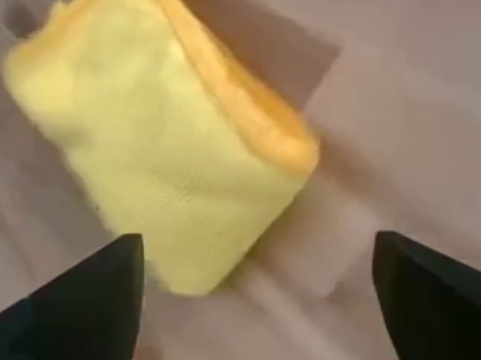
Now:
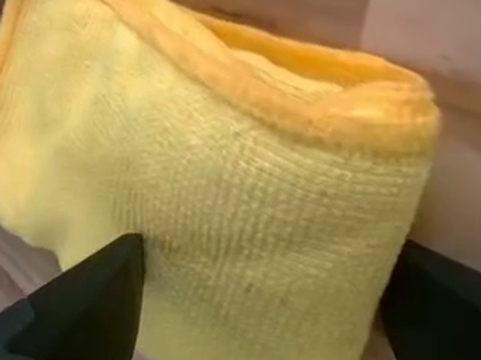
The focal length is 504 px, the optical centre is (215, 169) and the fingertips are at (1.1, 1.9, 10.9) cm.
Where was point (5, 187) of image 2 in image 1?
[40, 90]
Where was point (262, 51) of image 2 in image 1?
[251, 88]
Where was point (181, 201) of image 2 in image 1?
[178, 154]
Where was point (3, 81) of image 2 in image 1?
[73, 24]
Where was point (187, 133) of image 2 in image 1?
[199, 123]
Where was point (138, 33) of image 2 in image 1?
[185, 50]
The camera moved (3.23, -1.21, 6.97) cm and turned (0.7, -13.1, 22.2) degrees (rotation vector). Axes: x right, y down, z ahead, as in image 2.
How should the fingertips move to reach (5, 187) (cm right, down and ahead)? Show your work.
Same point in image 1: (40, 90)
Lens distortion: small
Corrected for the turn = (40, 90) rotated by (-0.7, 13.1, -22.2) degrees = (145, 147)
Disparity in x = 145 - 5 = 140 px
Pixels from centre = 145 - 215 = -70 px
Depth = (focal length × move right - pixels from centre × move ahead) / disparity = (504 × 3.23 - (-70) × 6.97) / 140 = (1627.92 - (-487.9)) / 140 = 2115.82 / 140 = 15.1 cm
Right of the camera = (x - centre x) × depth / focal length = (5 - 215) × 15.1 / 504 = -6.3 cm
Down from the camera = (y - centre y) × depth / focal length = (187 - 169) × 15.1 / 504 = 0.5 cm
Offset = (right, down, depth) - fingertips = (-6.3, 0.5, 15.1) - (1.1, 1.9, 10.9) = (-7.4, -1.4, 4.2) cm
If I closed now, would that point be between the fingertips? no
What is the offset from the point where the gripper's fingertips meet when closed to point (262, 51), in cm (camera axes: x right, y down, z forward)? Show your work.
Same point in image 1: (251, 88)
Lens distortion: small
Corrected for the turn = (251, 88) rotated by (-0.7, 13.1, -22.2) degrees = (334, 61)
Disparity in x = 334 - 262 = 72 px
Pixels from centre = 334 - 215 = 119 px
Depth = (focal length × move right - pixels from centre × move ahead) / disparity = (504 × 3.23 - 119 × 6.97) / 72 = (1627.92 - 829.43) / 72 = 798.49 / 72 = 11.1 cm
Right of the camera = (x - centre x) × depth / focal length = (262 - 215) × 11.1 / 504 = 1.0 cm
Down from the camera = (y - centre y) × depth / focal length = (51 - 169) × 11.1 / 504 = -2.6 cm
Offset = (right, down, depth) - fingertips = (1.0, -2.6, 11.1) - (1.1, 1.9, 10.9) = (-0.1, -4.5, 0.2) cm
If I closed now, would that point be between the fingertips? no
